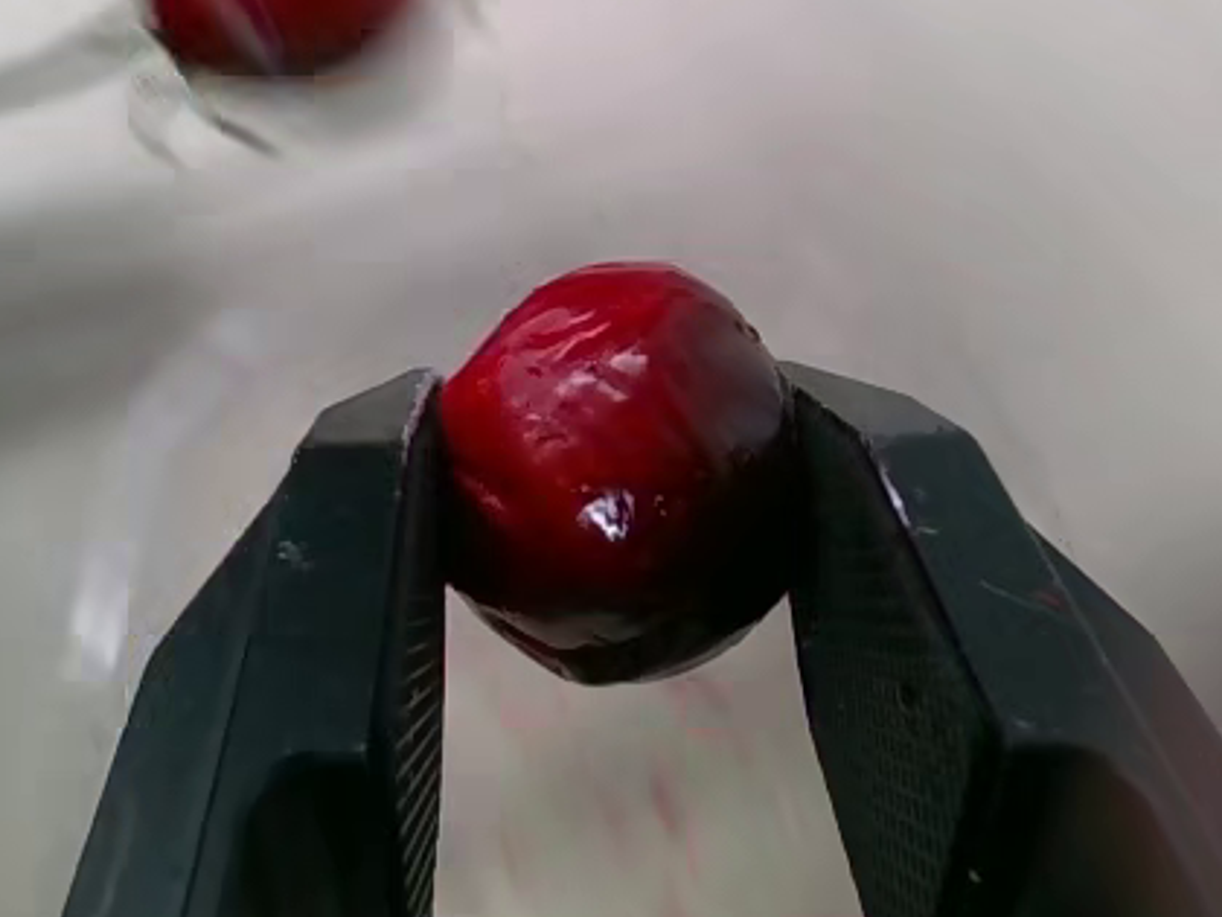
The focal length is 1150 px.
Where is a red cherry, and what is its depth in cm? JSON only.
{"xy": [621, 417], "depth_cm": 8.0}
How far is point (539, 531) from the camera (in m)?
0.079
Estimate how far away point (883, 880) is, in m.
0.069
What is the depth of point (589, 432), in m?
0.080
